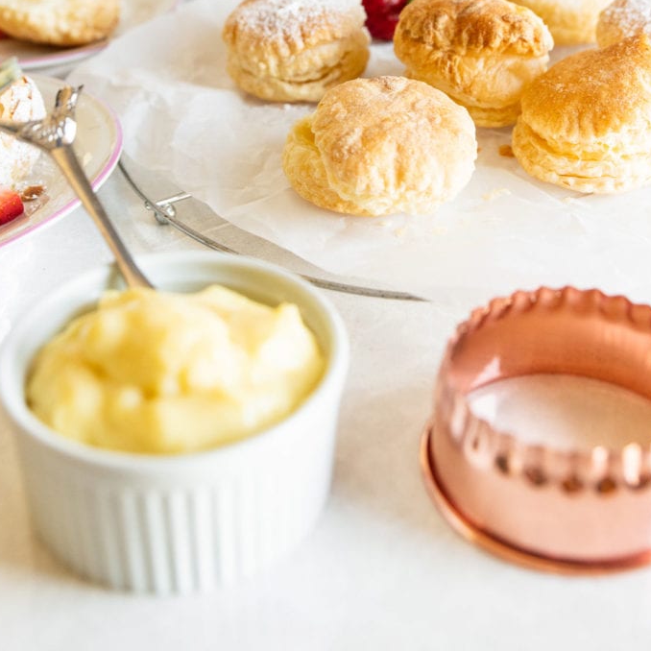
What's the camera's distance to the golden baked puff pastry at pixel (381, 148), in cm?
Measured from the camera, the golden baked puff pastry at pixel (381, 148) is 54 cm away.
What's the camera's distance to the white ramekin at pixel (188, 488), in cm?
Measured from the camera, the white ramekin at pixel (188, 488) is 41 cm away.
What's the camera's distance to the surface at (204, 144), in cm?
Measured from the camera, the surface at (204, 144) is 61 cm away.
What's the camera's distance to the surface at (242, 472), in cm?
Measured from the camera, the surface at (242, 472) is 41 cm away.
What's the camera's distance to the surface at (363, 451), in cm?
Measured from the camera, the surface at (363, 451) is 48 cm away.
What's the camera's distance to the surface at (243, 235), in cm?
Measured from the camera, the surface at (243, 235) is 57 cm away.
